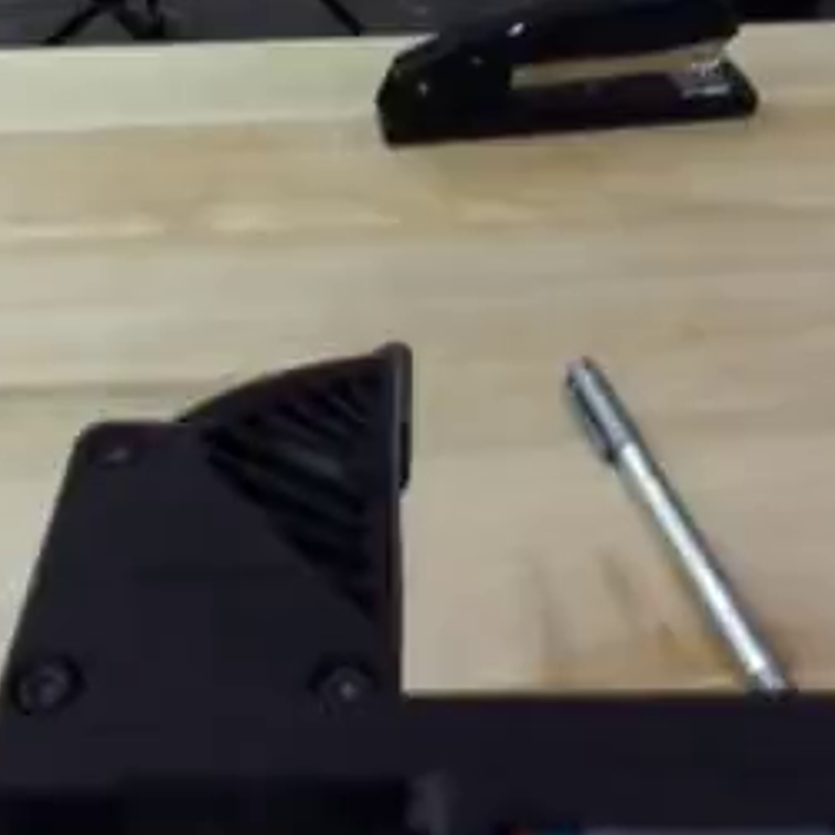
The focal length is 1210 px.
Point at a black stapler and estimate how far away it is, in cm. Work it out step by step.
Pixel: (607, 61)
Endpoints: (385, 82), (722, 48)
Size in the image = sqrt((722 - 385)^2 + (82 - 48)^2) = 339 px
Physical size: about 16.4 cm
Distance from the camera = focal length * physical size / size in the image = 1210 * 16.4 / 339 = 58.5 cm
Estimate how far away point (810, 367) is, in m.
0.455
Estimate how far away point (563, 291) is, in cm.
49.2
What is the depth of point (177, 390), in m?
0.448
